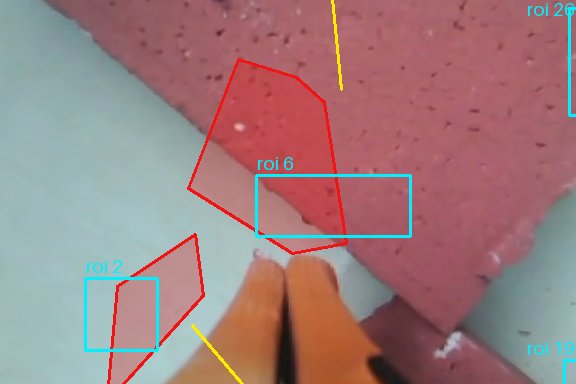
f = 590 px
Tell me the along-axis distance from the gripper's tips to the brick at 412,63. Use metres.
0.033 m
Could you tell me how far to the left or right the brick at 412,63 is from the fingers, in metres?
0.029 m right
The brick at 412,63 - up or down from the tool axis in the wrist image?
up
